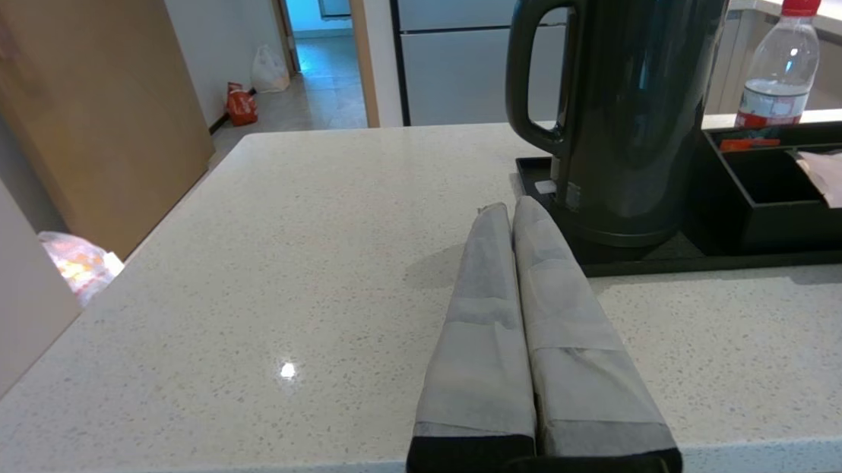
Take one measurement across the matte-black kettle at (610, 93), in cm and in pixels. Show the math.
Actual span ≈ 18.2 cm
Opposite edges: (506, 70), (702, 114)
Span in the image = √((702 − 506)² + (114 − 70)²) = 201 px
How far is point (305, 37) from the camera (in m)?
5.578
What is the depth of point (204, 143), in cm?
292.3
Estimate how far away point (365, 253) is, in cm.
51.6
